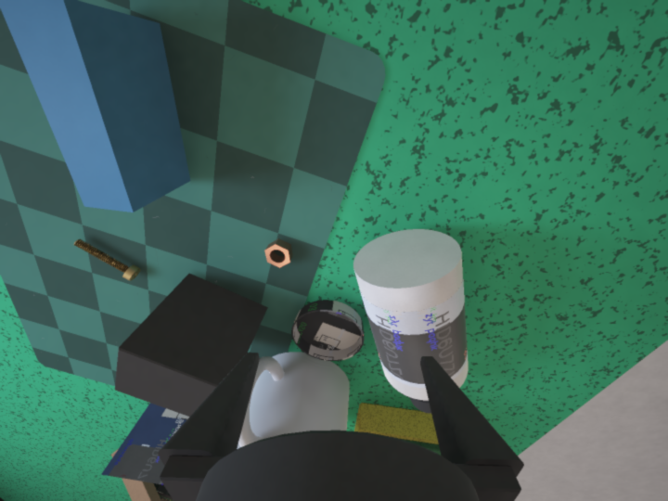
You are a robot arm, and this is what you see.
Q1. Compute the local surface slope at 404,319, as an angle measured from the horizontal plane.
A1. 12 deg.

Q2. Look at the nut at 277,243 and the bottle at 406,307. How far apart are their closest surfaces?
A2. 47 millimeters.

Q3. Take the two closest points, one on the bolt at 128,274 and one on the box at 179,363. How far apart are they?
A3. 35 millimeters.

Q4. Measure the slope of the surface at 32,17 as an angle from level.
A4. 0 deg.

